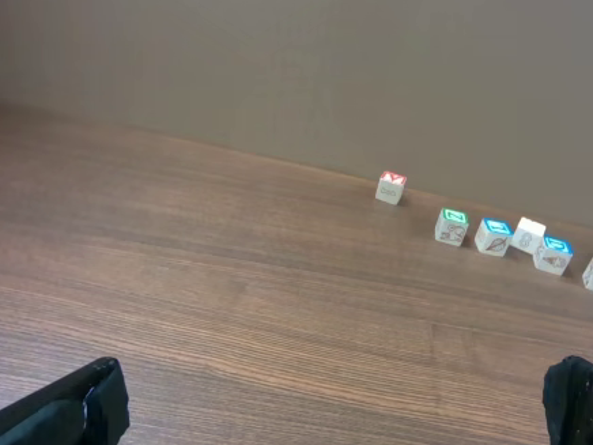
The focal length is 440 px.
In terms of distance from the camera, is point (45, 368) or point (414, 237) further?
point (414, 237)

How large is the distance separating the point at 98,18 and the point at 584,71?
0.612m

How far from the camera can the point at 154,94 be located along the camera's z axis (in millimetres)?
624

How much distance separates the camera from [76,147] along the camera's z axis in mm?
570

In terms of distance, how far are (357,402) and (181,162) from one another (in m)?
0.391

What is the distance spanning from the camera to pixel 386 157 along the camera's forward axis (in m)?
0.605

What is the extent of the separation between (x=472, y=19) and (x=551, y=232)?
296 mm

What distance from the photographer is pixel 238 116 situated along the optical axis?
61.6cm

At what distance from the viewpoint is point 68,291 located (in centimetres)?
35.0

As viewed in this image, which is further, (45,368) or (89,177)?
(89,177)

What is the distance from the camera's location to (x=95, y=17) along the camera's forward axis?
1.928 feet

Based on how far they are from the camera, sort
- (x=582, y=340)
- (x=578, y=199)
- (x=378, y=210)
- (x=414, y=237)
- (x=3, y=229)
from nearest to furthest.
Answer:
(x=582, y=340), (x=3, y=229), (x=414, y=237), (x=378, y=210), (x=578, y=199)

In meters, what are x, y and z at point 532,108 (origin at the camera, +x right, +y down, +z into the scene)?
(0.303, -0.147, 0.536)

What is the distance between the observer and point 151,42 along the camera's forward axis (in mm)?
590

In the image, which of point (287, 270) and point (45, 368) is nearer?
point (45, 368)

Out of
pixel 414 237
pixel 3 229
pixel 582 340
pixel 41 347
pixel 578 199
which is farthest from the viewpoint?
pixel 578 199

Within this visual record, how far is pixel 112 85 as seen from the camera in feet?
2.059

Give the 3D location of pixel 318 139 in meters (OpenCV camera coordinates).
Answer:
(0.033, -0.114, 0.611)

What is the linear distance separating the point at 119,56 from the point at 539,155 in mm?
575

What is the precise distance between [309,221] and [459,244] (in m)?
0.176

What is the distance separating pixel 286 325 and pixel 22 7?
55.1cm

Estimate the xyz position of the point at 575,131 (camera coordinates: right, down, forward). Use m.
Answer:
(0.366, -0.120, 0.540)

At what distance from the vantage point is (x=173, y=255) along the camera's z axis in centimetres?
40.8
